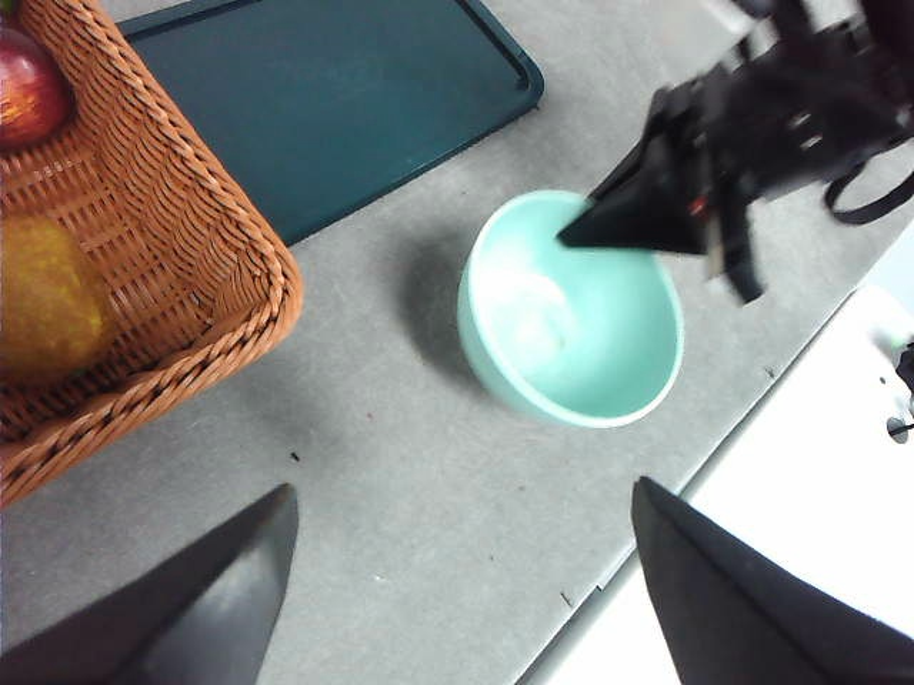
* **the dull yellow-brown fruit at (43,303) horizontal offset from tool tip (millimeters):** left by 172
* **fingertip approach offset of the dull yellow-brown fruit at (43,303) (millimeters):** 147
